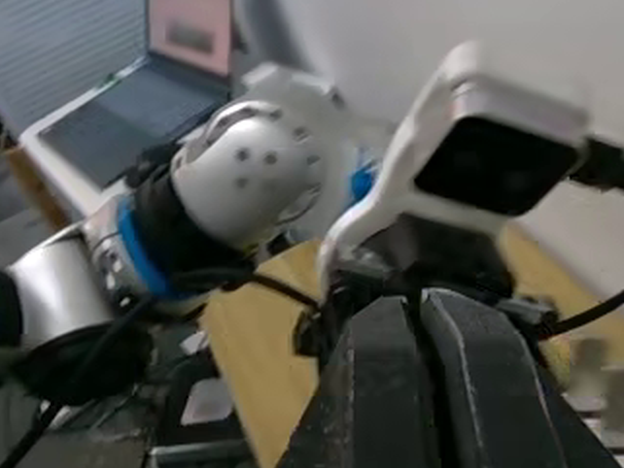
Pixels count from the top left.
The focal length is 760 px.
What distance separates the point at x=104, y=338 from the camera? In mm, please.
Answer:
Approximately 362 mm
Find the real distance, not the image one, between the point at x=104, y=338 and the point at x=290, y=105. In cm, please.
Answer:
Approximately 14.3 cm
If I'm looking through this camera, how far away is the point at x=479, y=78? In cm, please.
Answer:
Approximately 21.3 cm
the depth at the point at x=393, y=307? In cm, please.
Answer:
Approximately 8.7 cm
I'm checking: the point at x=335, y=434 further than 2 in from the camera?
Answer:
Yes
